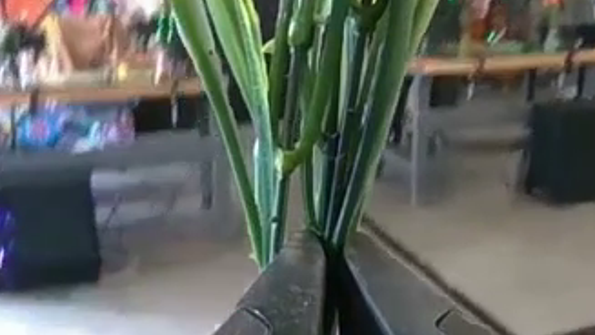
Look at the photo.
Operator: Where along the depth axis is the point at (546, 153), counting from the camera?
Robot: Close to 345 centimetres.
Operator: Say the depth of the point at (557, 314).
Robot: I'd say 230 centimetres.
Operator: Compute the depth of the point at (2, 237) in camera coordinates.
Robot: The camera is 250 centimetres from the point at (2, 237).
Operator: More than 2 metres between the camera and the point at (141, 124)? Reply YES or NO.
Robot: YES
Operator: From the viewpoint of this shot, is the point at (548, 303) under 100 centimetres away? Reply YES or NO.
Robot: NO
